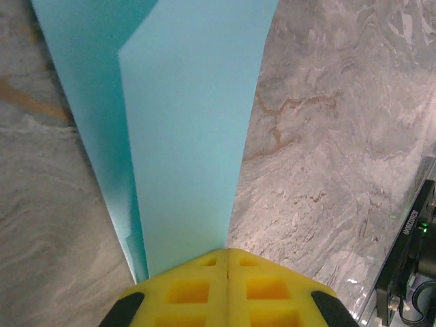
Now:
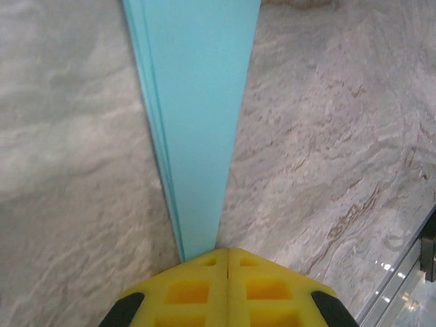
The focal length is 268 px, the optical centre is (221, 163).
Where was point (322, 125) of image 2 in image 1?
[289, 236]
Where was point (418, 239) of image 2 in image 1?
[374, 290]
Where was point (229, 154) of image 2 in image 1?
hidden
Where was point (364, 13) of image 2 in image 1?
[321, 135]
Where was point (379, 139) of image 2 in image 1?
[337, 226]
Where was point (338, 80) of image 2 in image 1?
[301, 194]
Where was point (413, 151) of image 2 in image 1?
[366, 223]
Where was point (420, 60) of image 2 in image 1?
[367, 152]
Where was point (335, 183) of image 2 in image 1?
hidden
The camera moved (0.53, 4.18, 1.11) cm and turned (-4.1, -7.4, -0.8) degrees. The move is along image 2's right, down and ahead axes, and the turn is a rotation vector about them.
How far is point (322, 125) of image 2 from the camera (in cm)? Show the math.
In image 1: (289, 236)
Lens distortion: small
Without the rotation = (289, 236) rotated by (4.1, 7.4, 0.8) degrees = (325, 220)
Disparity in y = 220 - 125 = 95 px
Pixels from centre = 220 - 163 = 57 px
Depth = (focal length * move down - pixels from centre * move ahead) / disparity = (268 * 4.18 - 57 * 1.11) / 95 = (1120.24 - 63.27) / 95 = 1056.97 / 95 = 11.1 cm
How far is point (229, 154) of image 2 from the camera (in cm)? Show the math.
In image 1: hidden, so can't triangulate
Depth by eye: about 8.5 cm
